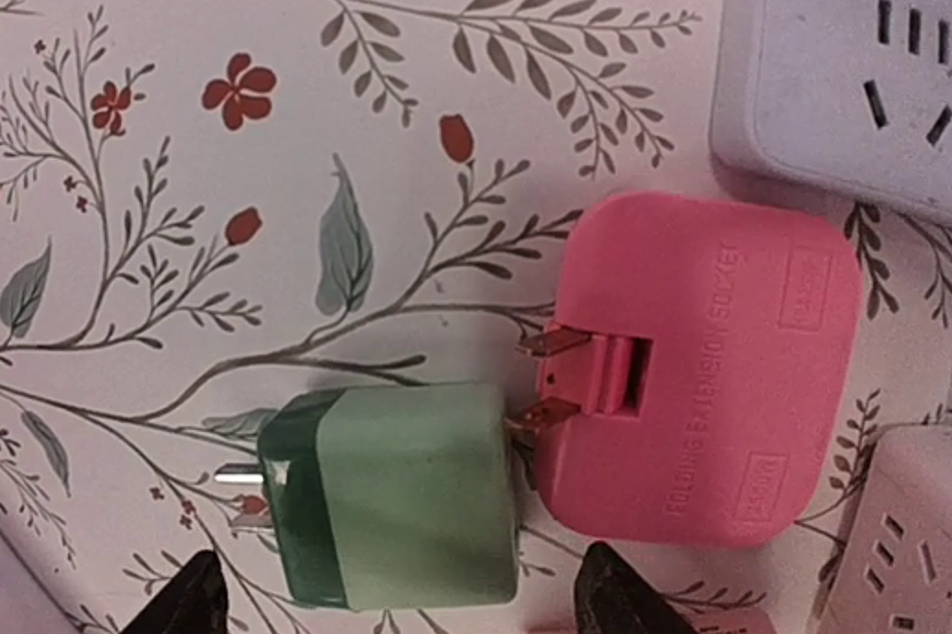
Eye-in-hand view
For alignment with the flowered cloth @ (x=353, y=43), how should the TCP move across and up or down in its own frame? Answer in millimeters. left 9 millimeters / up 75 millimeters
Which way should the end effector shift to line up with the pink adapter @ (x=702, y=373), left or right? right
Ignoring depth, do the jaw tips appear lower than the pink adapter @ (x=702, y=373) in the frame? yep
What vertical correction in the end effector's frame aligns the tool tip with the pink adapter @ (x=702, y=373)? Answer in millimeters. up 28 millimeters
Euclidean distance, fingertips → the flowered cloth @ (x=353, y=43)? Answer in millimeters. 101 millimeters
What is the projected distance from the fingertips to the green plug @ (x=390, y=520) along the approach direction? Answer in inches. 0.5 inches
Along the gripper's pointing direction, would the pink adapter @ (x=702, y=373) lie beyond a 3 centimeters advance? nope
